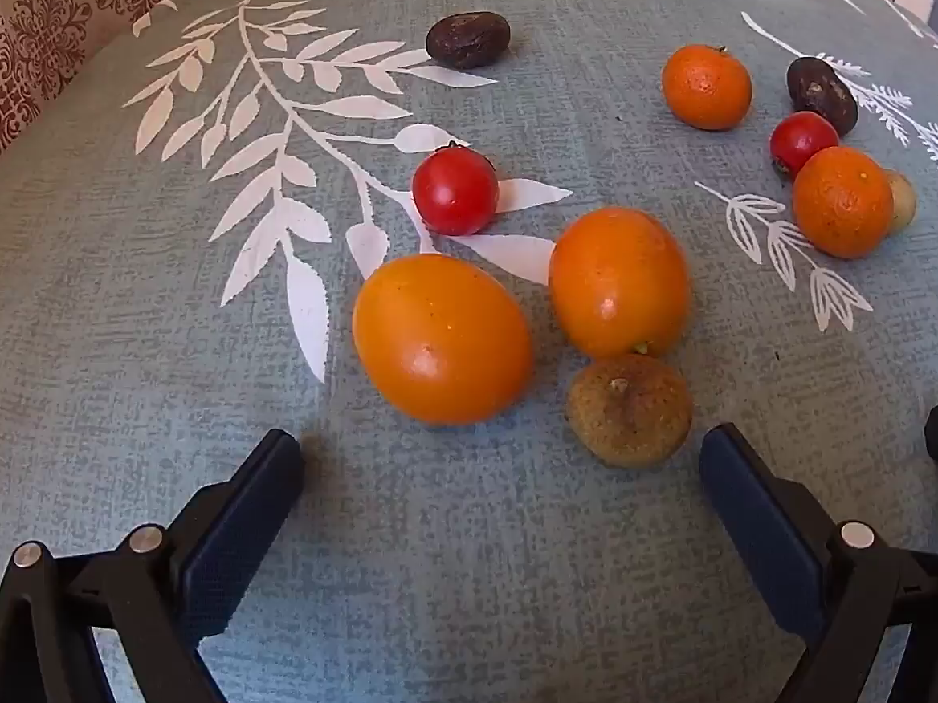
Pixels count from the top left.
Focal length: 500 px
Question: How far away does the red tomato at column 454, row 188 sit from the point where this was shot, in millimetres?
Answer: It's 141 millimetres away.

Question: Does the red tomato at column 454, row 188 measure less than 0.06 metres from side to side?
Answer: yes

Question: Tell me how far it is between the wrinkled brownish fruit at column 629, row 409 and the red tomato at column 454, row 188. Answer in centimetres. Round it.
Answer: About 8 centimetres, straight-line.

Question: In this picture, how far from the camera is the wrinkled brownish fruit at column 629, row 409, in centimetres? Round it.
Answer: 10 centimetres from the camera.

